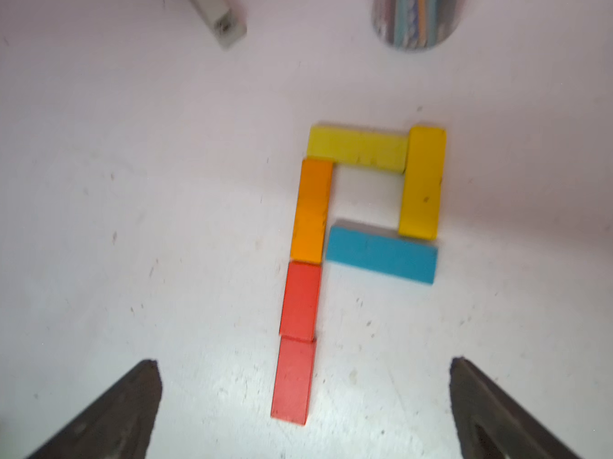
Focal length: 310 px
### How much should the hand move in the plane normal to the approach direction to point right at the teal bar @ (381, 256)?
It's 57 millimetres right and 67 millimetres down.

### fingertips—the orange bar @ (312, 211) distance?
187 millimetres.

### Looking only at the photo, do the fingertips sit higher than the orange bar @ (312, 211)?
No.

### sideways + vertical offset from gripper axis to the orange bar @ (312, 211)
Left 1 millimetre, down 43 millimetres.

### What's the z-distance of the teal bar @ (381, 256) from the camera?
261 millimetres.

